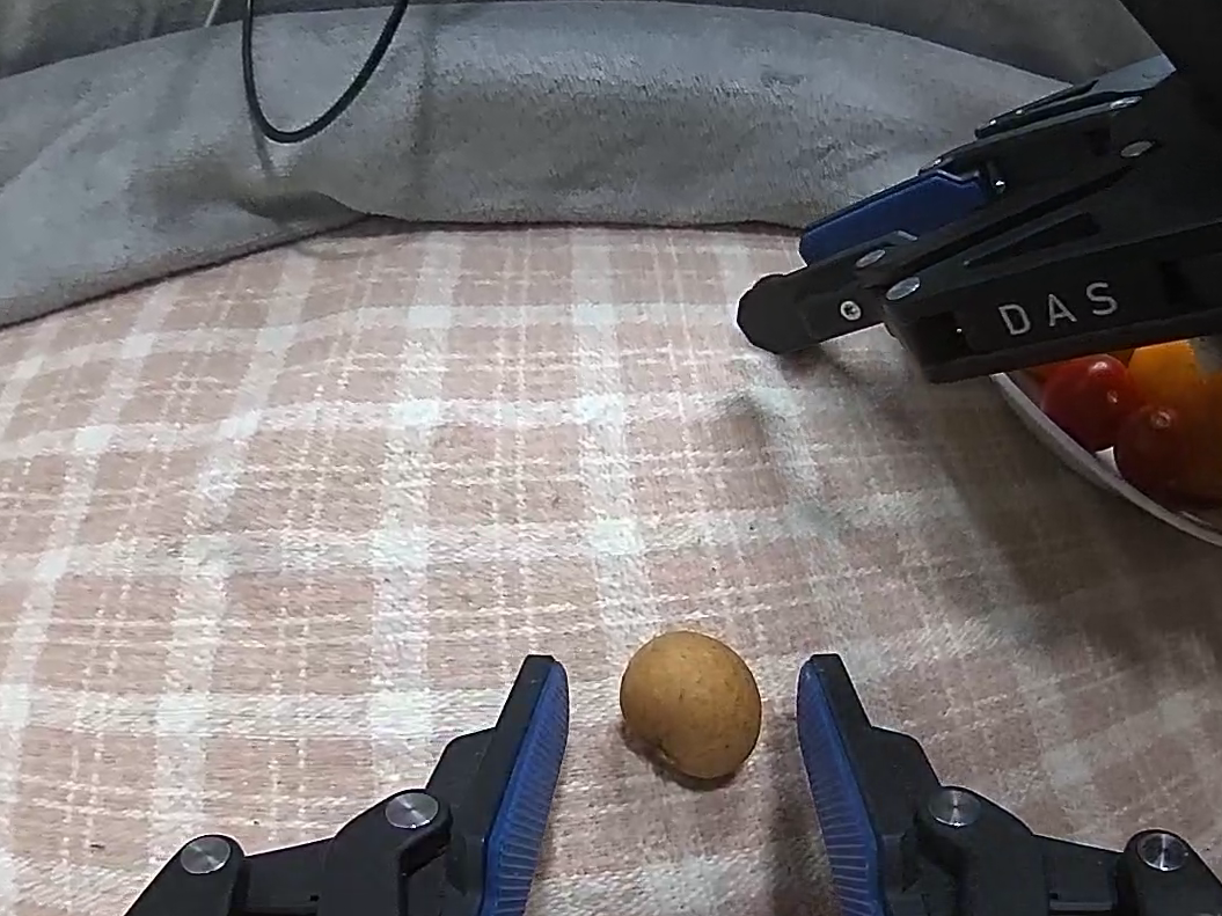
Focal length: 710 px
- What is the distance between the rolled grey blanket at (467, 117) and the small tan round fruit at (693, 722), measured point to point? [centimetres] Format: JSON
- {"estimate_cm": 18.7}
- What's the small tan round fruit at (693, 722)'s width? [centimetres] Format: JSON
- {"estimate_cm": 2.8}
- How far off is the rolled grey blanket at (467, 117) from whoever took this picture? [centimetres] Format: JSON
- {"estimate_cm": 19.3}
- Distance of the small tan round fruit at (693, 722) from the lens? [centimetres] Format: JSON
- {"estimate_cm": 12.0}
